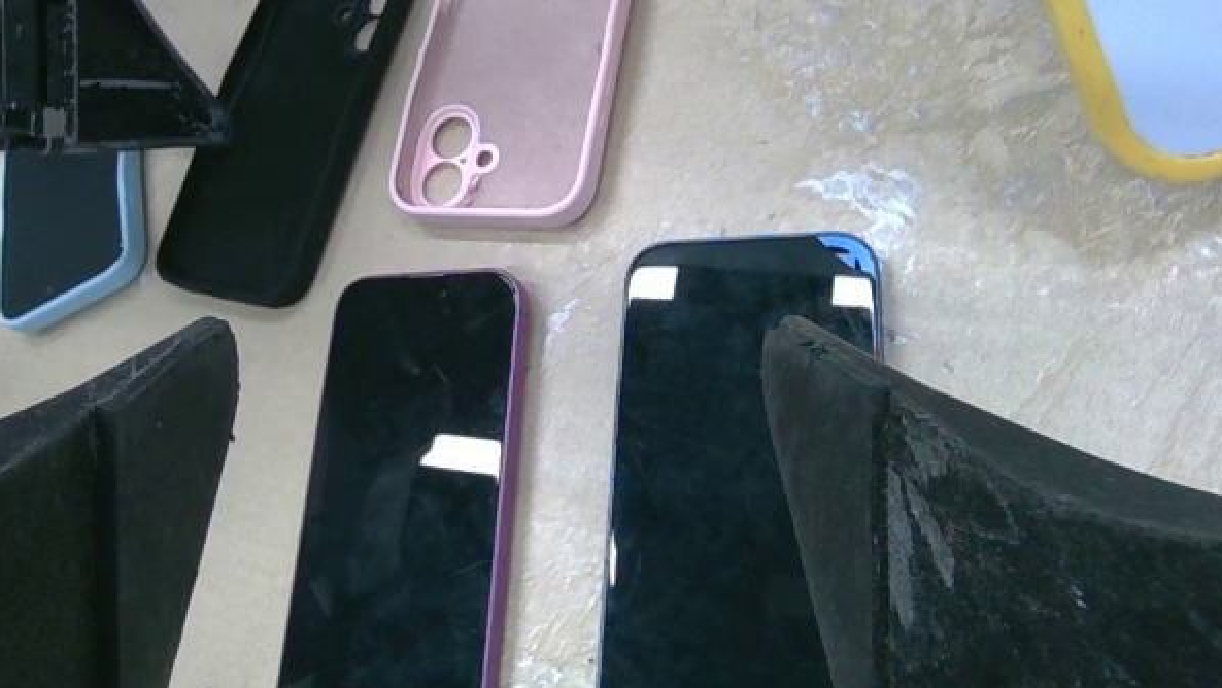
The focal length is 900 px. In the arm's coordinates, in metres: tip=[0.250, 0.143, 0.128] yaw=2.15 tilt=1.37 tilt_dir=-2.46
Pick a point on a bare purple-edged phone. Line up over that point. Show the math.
Bare purple-edged phone: pixel (411, 503)
Going straight down, the gripper lands at: (685, 465)
Error right in the picture ≈ -0.085 m
Error up in the picture ≈ -0.004 m
Picture right, in the arm's axes = (cos(yaw), sin(yaw)) = (cos(2.15), sin(2.15)) = (-0.547, 0.837)
Picture up, in the arm's axes = (-sin(yaw), cos(yaw)) = (-0.837, -0.547)
Move = error right × picture right + error up × picture up = -0.085 × (-0.547, 0.837) + (-0.004) × (-0.837, -0.547) = (0.050, -0.069) m
New position = tip + move = (0.250, 0.143) + (0.050, -0.069) = (0.300, 0.074) m
Distance to move = √(0.050² + (-0.069)²) = 0.085 m
Lined up to begin with (within 0.02 m)? 0.085 ≥ 0.02, so no
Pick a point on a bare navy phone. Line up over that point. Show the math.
Bare navy phone: pixel (714, 658)
Going straight down, the gripper lands at: (685, 465)
Error right in the picture ≈ 0.003 m
Error up in the picture ≈ -0.047 m
Picture right, in the arm's axes = (cos(yaw), sin(yaw)) = (cos(2.15), sin(2.15)) = (-0.547, 0.837)
Picture up, in the arm's axes = (-sin(yaw), cos(yaw)) = (-0.837, -0.547)
Move = error right × picture right + error up × picture up = 0.003 × (-0.547, 0.837) + (-0.047) × (-0.837, -0.547) = (0.038, 0.028) m
New position = tip + move = (0.250, 0.143) + (0.038, 0.028) = (0.288, 0.171) m
Distance to move = √(0.038² + 0.028²) = 0.047 m
Lined up to begin with (within 0.02 m)? 0.047 ≥ 0.02, so no
